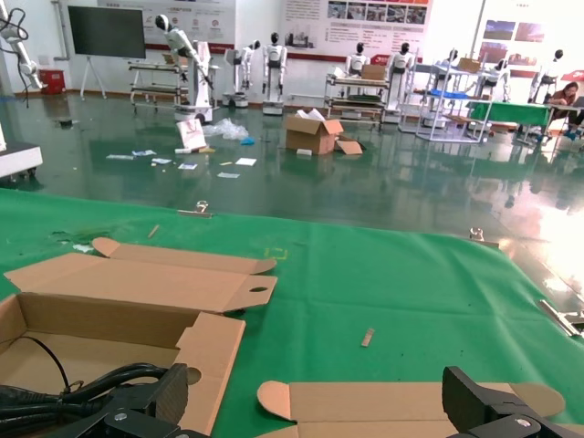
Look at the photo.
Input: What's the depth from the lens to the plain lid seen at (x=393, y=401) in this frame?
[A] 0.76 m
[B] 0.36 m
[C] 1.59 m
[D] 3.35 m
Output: [B] 0.36 m
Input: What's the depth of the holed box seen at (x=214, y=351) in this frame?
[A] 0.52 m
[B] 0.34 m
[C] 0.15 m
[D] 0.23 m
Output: [B] 0.34 m
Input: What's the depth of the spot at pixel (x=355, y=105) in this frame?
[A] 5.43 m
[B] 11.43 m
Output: [A] 5.43 m
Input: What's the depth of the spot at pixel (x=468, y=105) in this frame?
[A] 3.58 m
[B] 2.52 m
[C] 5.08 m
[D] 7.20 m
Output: [C] 5.08 m
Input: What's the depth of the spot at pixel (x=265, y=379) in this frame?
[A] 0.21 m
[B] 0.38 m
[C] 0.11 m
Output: [B] 0.38 m
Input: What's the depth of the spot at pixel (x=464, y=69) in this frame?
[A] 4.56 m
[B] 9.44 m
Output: [A] 4.56 m
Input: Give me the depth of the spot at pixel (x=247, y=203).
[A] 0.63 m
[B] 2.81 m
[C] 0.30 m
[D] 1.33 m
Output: [B] 2.81 m
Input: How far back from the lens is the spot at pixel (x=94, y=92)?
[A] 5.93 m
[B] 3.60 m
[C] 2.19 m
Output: [A] 5.93 m
